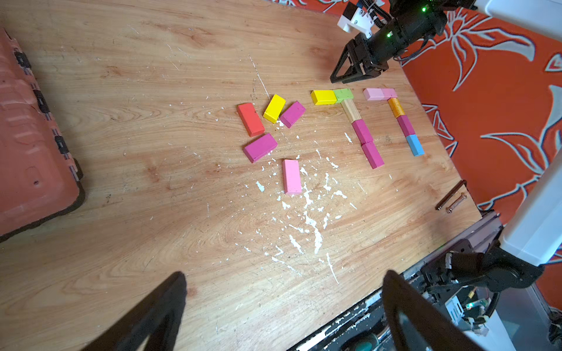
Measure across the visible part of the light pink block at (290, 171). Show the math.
Actual size ≈ 6.4 cm
Opposite edges: (289, 159), (293, 195)
Size in the image = √((293 − 289)² + (195 − 159)²) = 36 px
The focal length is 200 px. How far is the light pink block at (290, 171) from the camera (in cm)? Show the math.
Distance = focal length × actual size / size in the image = 200 × 6.4 / 36 = 35.6 cm
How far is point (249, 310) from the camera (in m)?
0.278
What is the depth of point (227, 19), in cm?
45.7
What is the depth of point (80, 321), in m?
0.216
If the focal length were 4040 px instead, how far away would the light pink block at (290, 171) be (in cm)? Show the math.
Distance = focal length × actual size / size in the image = 4040 × 6.4 / 36 = 718.2 cm
